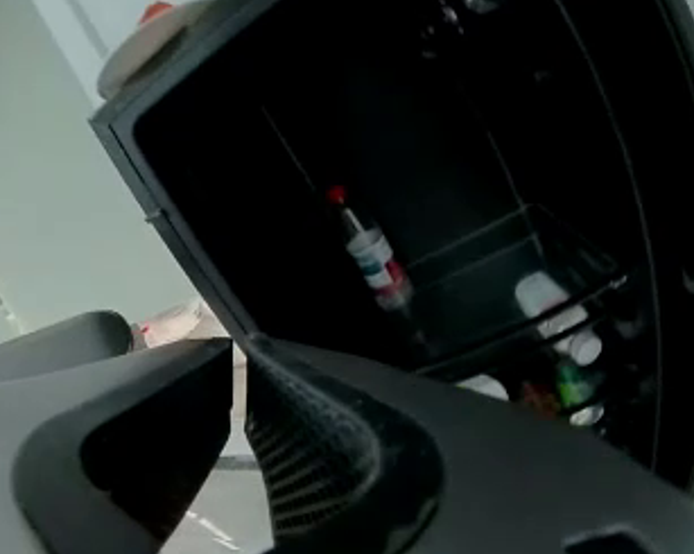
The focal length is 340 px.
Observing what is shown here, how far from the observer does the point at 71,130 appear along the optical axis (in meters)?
0.74

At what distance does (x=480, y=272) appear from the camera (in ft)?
1.98

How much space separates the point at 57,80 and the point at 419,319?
1.16 meters

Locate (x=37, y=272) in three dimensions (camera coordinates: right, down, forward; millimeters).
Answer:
(-1347, 75, 1148)

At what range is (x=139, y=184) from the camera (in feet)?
0.79

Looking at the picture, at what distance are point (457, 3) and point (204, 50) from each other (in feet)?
0.63

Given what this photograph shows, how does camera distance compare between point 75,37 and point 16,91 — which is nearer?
point 75,37

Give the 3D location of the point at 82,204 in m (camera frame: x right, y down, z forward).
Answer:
(-0.866, -0.196, 0.892)

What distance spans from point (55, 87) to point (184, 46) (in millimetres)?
977

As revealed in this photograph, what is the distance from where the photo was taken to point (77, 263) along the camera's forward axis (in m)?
1.05

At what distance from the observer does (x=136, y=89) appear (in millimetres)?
197

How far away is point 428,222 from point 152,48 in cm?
47.6

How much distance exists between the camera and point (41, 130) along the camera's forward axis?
753 millimetres

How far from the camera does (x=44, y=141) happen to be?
774 millimetres

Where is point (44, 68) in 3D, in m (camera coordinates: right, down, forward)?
(-0.912, -0.599, 0.632)

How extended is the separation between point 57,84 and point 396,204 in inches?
40.72

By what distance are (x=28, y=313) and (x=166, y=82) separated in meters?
1.94

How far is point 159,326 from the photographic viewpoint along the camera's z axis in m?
1.19

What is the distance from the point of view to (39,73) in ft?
2.10
